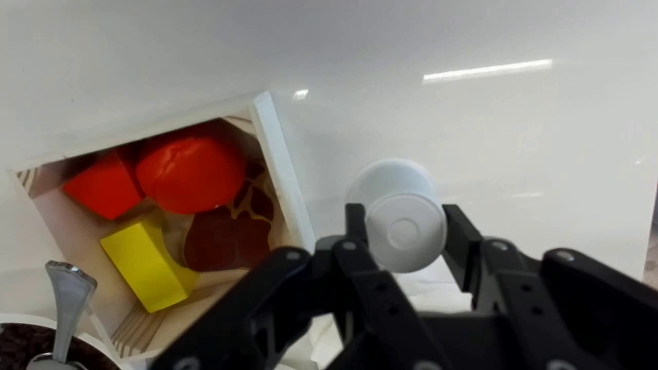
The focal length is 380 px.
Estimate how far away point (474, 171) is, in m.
0.267
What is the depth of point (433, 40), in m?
0.239
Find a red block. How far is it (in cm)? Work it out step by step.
Pixel: (104, 189)
Edges: (84, 205), (133, 170)
Size in pixels = sqrt((133 - 84)^2 + (205 - 170)^2) = 60 px
Real size: about 3.5 cm
Distance from the camera = focal length * real size / size in pixels = 380 * 3.5 / 60 = 22.2 cm
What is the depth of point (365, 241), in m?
0.133
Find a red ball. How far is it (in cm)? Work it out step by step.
Pixel: (193, 162)
Edges: (140, 184), (243, 156)
Size in pixels = sqrt((243 - 140)^2 + (184 - 156)^2) = 107 px
Real size: about 5.9 cm
Distance from the camera = focal length * real size / size in pixels = 380 * 5.9 / 107 = 21.0 cm
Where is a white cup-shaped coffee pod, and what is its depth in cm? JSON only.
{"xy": [394, 189], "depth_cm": 15.4}
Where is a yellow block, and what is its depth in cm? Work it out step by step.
Pixel: (161, 280)
Edges: (127, 222), (175, 302)
Size in pixels = sqrt((175 - 127)^2 + (302 - 222)^2) = 93 px
Real size: about 6.0 cm
Distance from the camera = focal length * real size / size in pixels = 380 * 6.0 / 93 = 24.5 cm
